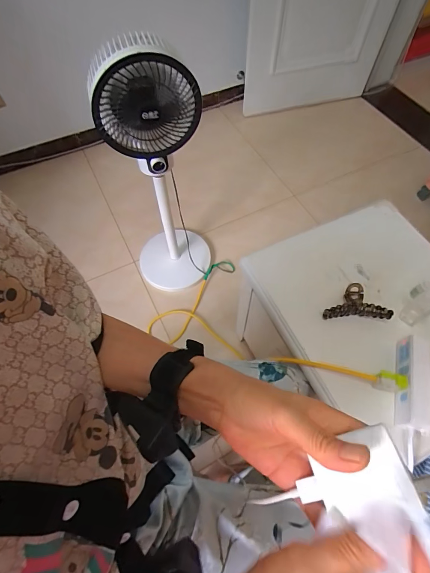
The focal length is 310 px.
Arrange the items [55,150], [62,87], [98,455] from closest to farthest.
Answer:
1. [98,455]
2. [62,87]
3. [55,150]

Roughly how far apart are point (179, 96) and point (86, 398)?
0.58 m

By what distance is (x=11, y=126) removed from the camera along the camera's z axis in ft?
4.50

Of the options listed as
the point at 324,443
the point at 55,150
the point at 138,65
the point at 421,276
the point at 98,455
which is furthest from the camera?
the point at 55,150

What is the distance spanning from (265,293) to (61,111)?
129.1 centimetres

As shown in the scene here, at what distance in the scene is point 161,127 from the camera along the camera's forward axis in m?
0.67

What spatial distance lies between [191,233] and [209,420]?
1078 millimetres

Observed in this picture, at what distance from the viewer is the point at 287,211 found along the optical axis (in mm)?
1376

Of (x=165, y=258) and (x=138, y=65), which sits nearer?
(x=138, y=65)

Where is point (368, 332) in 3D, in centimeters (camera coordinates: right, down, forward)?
(31.4, 9.4, 63.6)

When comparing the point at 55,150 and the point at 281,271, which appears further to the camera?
the point at 55,150

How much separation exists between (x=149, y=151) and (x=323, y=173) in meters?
0.91

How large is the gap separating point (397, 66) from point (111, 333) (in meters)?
1.92

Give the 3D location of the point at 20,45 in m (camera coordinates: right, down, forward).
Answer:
(-0.747, -0.926, 1.193)

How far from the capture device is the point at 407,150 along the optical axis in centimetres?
140.3

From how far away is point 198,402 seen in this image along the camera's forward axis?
277 mm

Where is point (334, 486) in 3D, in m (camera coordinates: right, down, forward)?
(0.079, 0.133, 0.206)

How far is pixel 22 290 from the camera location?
0.792ft

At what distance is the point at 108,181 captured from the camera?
1.50 m

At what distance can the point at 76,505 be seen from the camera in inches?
11.19

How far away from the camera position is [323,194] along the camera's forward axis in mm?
1350

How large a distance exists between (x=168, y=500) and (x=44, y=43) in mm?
1549

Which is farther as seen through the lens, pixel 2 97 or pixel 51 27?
pixel 2 97
